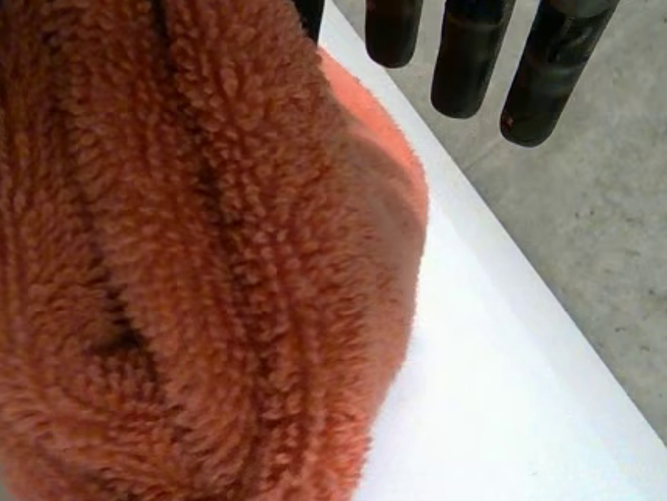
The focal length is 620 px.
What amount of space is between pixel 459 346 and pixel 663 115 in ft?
1.174

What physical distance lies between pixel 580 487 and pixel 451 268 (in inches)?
5.25

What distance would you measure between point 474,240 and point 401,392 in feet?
0.860

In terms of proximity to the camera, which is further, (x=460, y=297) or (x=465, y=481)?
(x=460, y=297)

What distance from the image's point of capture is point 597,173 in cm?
55.7

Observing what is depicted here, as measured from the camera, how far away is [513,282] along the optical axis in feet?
1.541

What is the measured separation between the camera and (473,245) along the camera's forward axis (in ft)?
1.472

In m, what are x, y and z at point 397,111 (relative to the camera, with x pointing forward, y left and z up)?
(0.581, -0.058, 0.128)

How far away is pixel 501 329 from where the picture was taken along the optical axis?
361 mm

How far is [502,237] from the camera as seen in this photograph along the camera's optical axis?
554 millimetres

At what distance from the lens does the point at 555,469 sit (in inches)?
10.98

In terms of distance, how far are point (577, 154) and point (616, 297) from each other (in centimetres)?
13.1

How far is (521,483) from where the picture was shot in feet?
0.799

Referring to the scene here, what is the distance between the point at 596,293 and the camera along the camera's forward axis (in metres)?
0.544

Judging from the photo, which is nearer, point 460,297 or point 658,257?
point 460,297

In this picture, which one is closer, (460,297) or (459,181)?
(460,297)

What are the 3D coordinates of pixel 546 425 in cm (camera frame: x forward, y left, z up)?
(31.0, -10.5, -8.7)
